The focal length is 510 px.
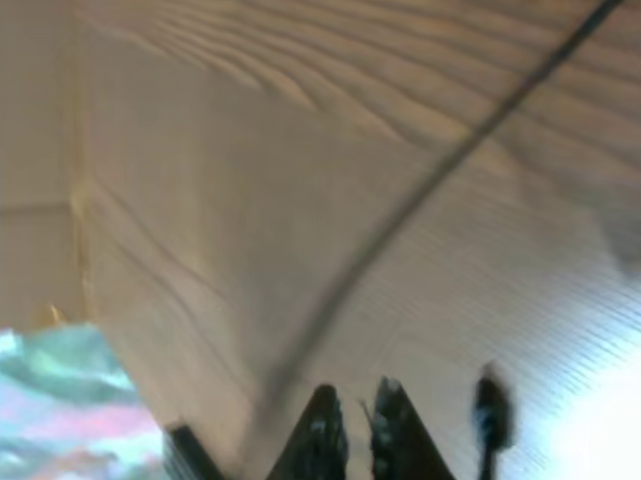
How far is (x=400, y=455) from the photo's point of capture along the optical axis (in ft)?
0.211

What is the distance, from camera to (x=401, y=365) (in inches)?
11.18

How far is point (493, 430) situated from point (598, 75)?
0.543 ft

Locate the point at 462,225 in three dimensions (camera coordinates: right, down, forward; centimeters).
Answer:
(6.8, -0.7, 23.8)

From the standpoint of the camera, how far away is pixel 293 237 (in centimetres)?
34.9

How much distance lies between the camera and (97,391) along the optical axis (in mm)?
939

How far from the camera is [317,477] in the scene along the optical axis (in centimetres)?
6.1

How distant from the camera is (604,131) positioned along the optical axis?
182mm

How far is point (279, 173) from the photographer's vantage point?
0.351 meters

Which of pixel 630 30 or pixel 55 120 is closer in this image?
pixel 630 30

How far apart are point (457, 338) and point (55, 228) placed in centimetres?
69.7

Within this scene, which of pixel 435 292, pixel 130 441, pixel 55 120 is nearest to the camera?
pixel 435 292

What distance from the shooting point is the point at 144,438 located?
3.442 ft

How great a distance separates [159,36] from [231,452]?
1.299 feet

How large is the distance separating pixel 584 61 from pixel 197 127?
327 millimetres

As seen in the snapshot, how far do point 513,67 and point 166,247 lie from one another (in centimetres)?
41.4

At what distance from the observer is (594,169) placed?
18.6 centimetres

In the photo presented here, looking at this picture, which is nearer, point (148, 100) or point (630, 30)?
point (630, 30)

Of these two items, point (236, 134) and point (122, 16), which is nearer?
point (236, 134)

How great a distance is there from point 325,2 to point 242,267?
210mm

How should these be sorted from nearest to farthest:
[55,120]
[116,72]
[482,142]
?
[482,142], [116,72], [55,120]

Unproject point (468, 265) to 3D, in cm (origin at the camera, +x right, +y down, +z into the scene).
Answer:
(7.1, 1.2, 23.8)

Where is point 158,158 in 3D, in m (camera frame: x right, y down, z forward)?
(-0.160, -0.081, 0.514)
